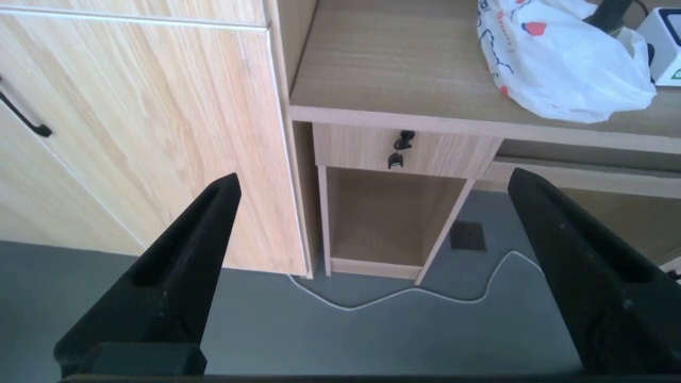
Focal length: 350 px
| the spot at [244, 337] distance from viewpoint | 0.976 m |
| the spot at [501, 342] distance from lens | 0.977 m |
| the spot at [581, 266] depth (from camera) | 0.090 m |
| far object the spot at [405, 240] vs the spot at [405, 98] | The spot at [405, 240] |
| the spot at [421, 154] distance from lens | 0.565 m |
